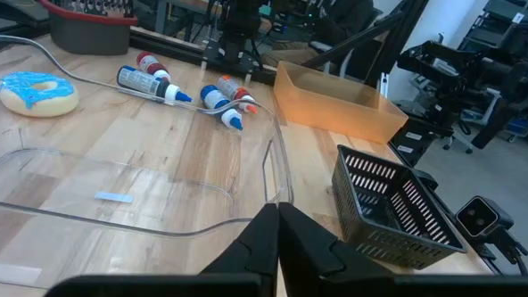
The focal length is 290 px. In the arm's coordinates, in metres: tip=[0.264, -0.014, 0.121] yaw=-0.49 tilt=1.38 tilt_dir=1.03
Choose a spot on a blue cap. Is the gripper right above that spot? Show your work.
Blue cap: at (235, 121)
Going straight down, the gripper lands: below the image
Error right in the image ≈ -0.011 m
Error up in the image ≈ 0.344 m
Image right, in the arm's axes = (cos(yaw), sin(yaw)) = (cos(-0.49), sin(-0.49)) = (0.882, -0.471)
Image up, in the arm's axes = (-sin(yaw), cos(yaw)) = (0.471, 0.882)
Move = error right × image right + error up × image up = -0.011 × (0.882, -0.471) + 0.344 × (0.471, 0.882) = (0.152, 0.309) m
Target = tip + move = (0.264, -0.014) + (0.152, 0.309) = (0.416, 0.295) m
Length of the move = √(0.152² + 0.309²) = 0.344 m
Lined up (within 0.02 m)? 0.344 ≥ 0.02, so no
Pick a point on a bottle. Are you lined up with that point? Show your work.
Bottle: at (133, 79)
Going straight down, the gripper lands: below the image
Error right in the image ≈ -0.184 m
Error up in the image ≈ 0.378 m
Image right, in the arm's axes = (cos(yaw), sin(yaw)) = (cos(-0.49), sin(-0.49)) = (0.882, -0.471)
Image up, in the arm's axes = (-sin(yaw), cos(yaw)) = (0.471, 0.882)
Move = error right × image right + error up × image up = -0.184 × (0.882, -0.471) + 0.378 × (0.471, 0.882) = (0.016, 0.420) m
Target = tip + move = (0.264, -0.014) + (0.016, 0.420) = (0.280, 0.406) m
Length of the move = √(0.016² + 0.420²) = 0.420 m
Lined up (within 0.02 m)? 0.420 ≥ 0.02, so no
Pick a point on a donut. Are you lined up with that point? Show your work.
Donut: at (38, 94)
Going straight down, the gripper lands: below the image
Error right in the image ≈ -0.249 m
Error up in the image ≈ 0.247 m
Image right, in the arm's axes = (cos(yaw), sin(yaw)) = (cos(-0.49), sin(-0.49)) = (0.882, -0.471)
Image up, in the arm's axes = (-sin(yaw), cos(yaw)) = (0.471, 0.882)
Move = error right × image right + error up × image up = -0.249 × (0.882, -0.471) + 0.247 × (0.471, 0.882) = (-0.103, 0.335) m
Target = tip + move = (0.264, -0.014) + (-0.103, 0.335) = (0.161, 0.321) m
Length of the move = √((-0.103)² + 0.335²) = 0.350 m
Lined up (within 0.02 m)? 0.350 ≥ 0.02, so no
